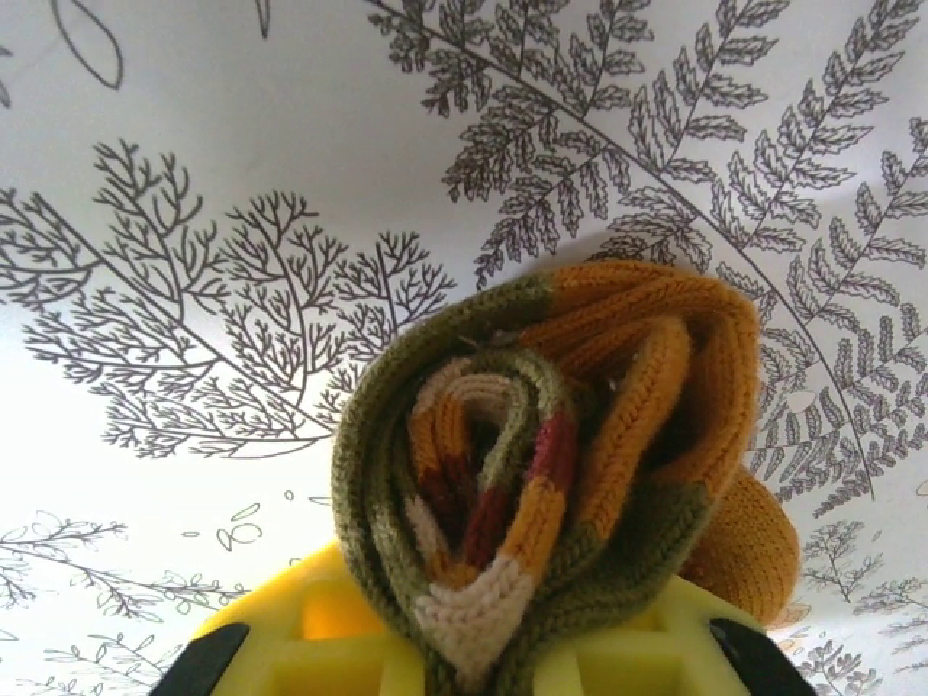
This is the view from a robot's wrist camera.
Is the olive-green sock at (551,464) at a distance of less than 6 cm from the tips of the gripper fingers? yes
